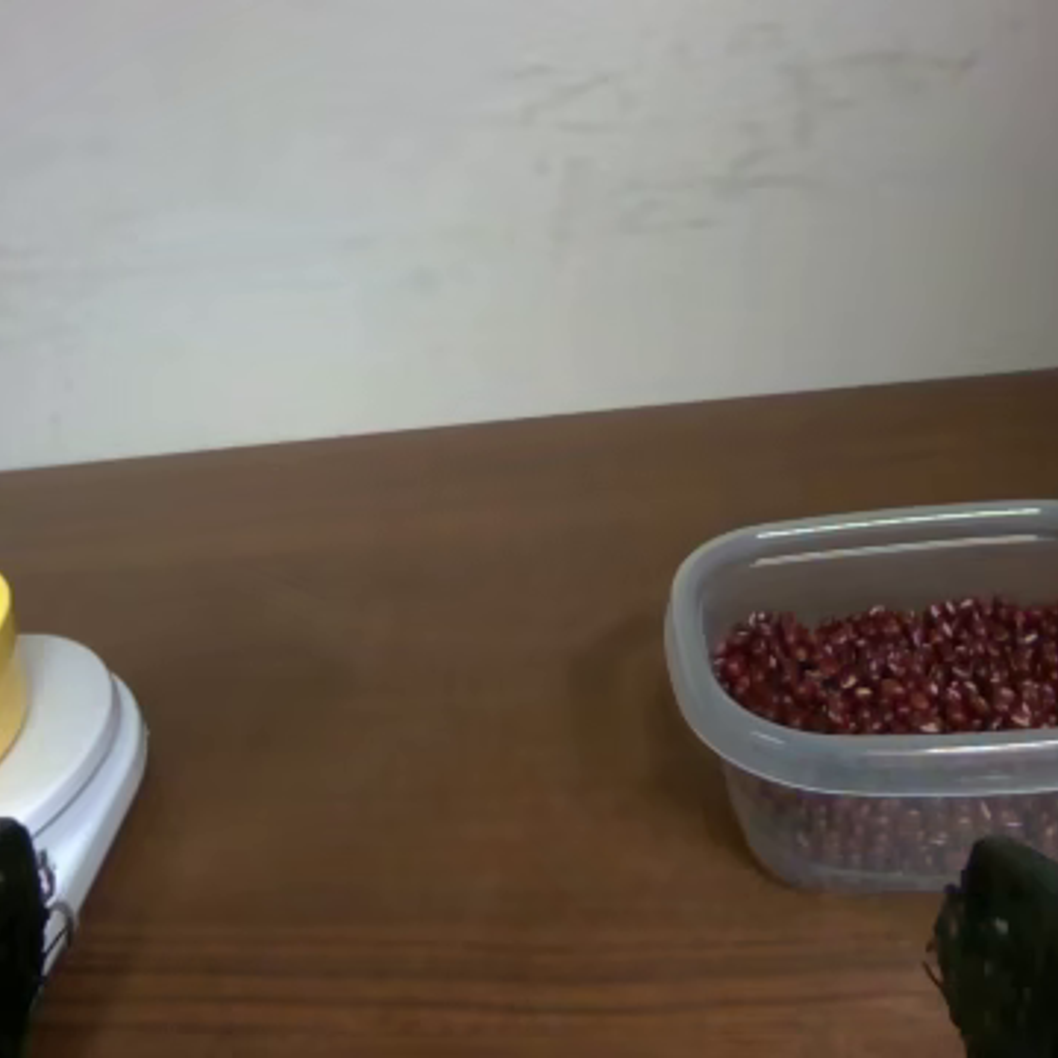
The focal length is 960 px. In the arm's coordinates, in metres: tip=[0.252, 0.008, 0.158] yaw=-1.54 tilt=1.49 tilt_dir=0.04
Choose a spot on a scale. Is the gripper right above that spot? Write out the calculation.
Scale: pixel (60, 783)
Spot straight below the gripper: below the image
Gap right in the image ≈ -0.169 m
Gap up in the image ≈ 0.170 m
Image right, in the arm's axes = (cos(yaw), sin(yaw)) = (cos(-1.54), sin(-1.54)) = (0.031, -1.000)
Image up, in the arm's axes = (-sin(yaw), cos(yaw)) = (1.000, 0.031)
Move = gap right * image right + gap up * image up = -0.169 * (0.031, -1.000) + 0.170 * (1.000, 0.031) = (0.165, 0.174) m
Goal = tip + move = (0.252, 0.008) + (0.165, 0.174) = (0.417, 0.182) m
Distance to move = sqrt(0.165^2 + 0.174^2) = 0.240 m
Lined up (within 0.02 m)? 0.240 >= 0.02, so no
